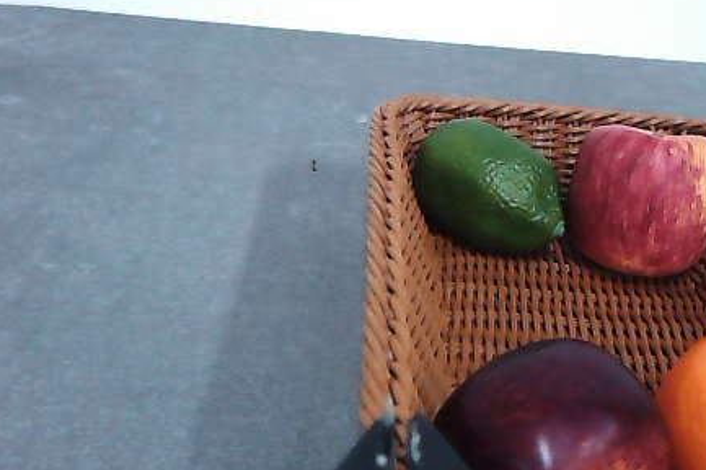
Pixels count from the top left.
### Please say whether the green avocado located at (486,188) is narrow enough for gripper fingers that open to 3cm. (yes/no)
No.

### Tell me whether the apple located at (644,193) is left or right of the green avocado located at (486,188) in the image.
right

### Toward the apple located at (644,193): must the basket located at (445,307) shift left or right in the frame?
right

